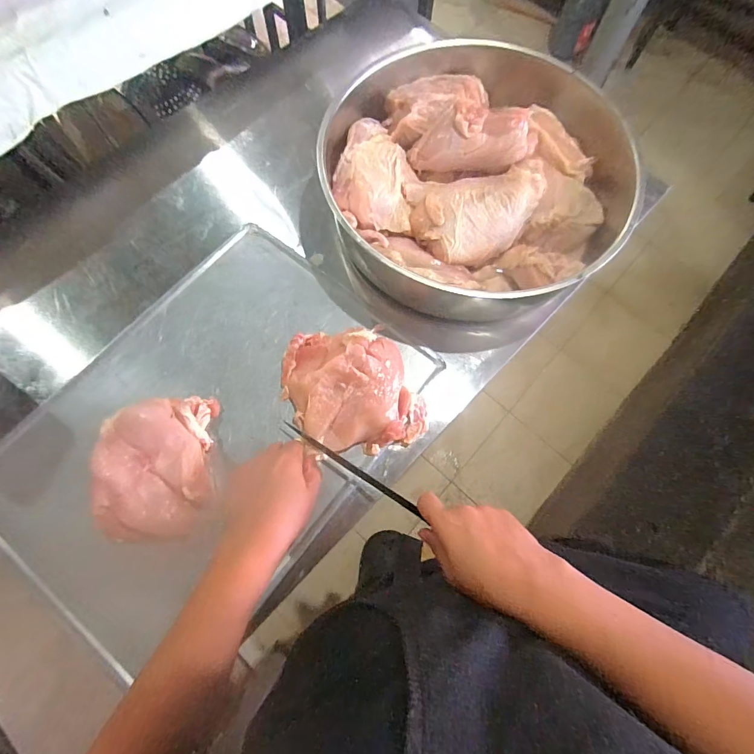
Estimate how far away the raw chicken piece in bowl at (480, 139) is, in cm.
48.9
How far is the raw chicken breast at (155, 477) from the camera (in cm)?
41.5
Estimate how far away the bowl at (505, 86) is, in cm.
50.2
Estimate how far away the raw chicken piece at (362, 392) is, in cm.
44.1
